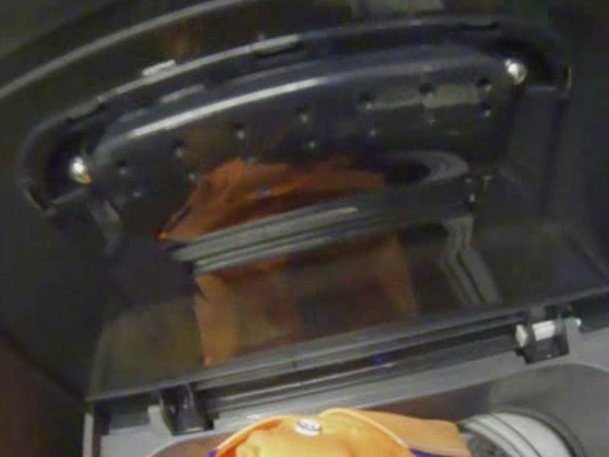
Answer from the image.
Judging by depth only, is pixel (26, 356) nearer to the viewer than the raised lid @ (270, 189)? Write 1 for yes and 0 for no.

0

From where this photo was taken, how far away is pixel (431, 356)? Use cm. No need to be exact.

roughly 25 cm

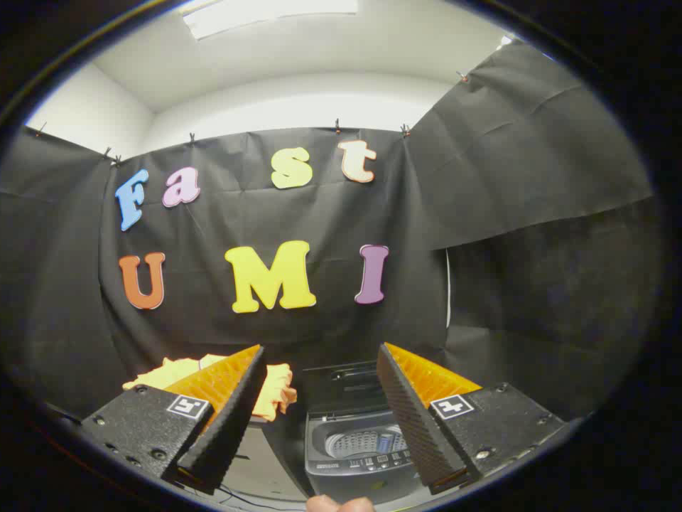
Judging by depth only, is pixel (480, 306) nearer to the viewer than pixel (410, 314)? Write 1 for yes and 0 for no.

1

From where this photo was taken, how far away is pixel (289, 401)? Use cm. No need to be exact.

roughly 48 cm

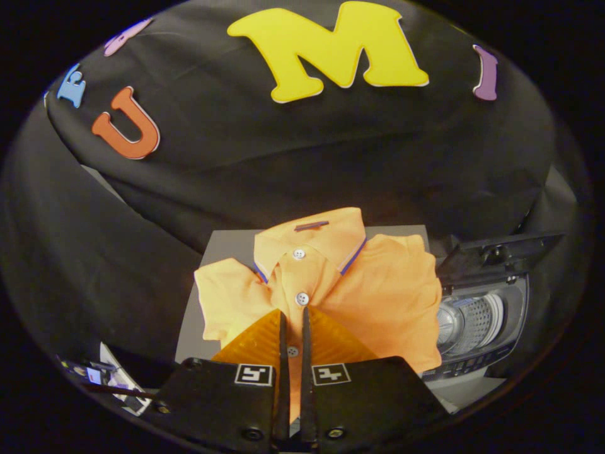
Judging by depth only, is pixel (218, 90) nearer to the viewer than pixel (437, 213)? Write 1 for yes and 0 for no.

1

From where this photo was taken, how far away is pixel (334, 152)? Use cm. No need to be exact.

roughly 54 cm

